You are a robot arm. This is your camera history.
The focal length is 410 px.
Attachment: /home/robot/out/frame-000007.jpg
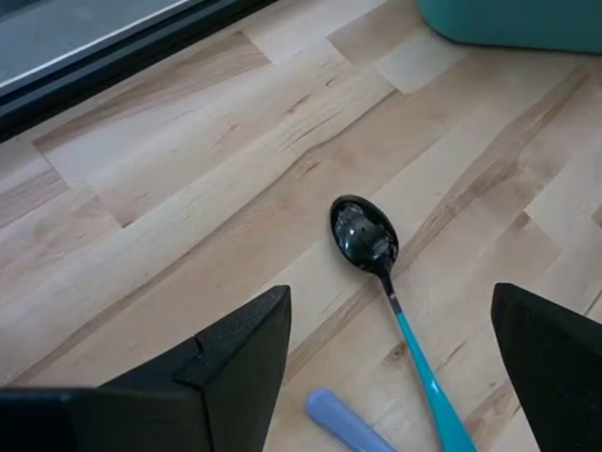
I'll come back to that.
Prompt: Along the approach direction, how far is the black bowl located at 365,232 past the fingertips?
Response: about 6.5 inches

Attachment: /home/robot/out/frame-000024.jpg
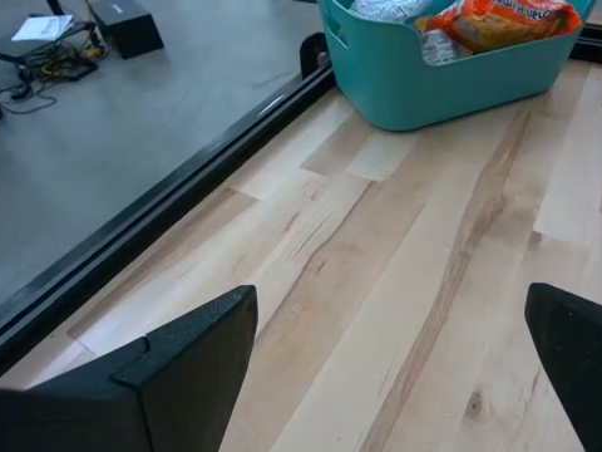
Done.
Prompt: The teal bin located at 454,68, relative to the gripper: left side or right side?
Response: right

